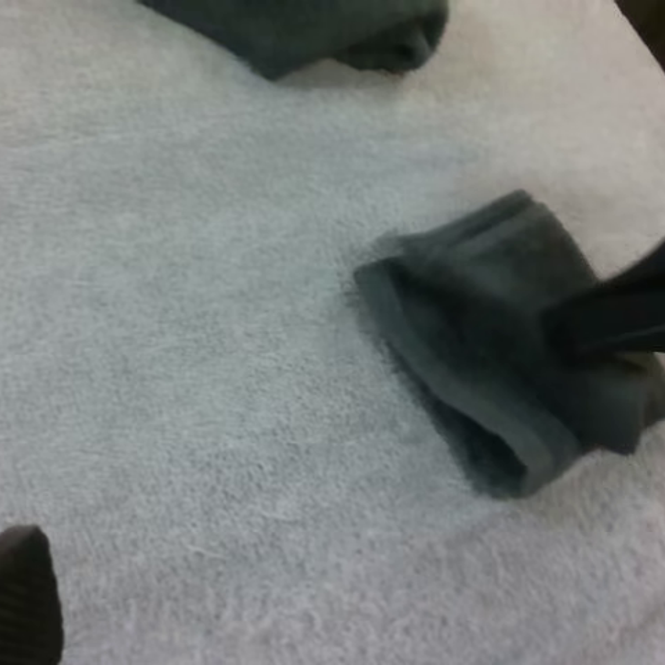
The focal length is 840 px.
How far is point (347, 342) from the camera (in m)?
0.40
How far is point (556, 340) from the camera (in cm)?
41.5
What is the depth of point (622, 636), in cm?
40.5
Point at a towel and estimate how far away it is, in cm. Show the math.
Position in the image: (457, 304)
Edge pixels: (441, 228), (589, 451)
Span in pixels = √((589 − 441)² + (451 − 228)²) = 268 px
True span ≈ 13.9 cm
Distance = focal length × true span ÷ span in pixels = 840 × 13.9 ÷ 268 = 43.6 cm
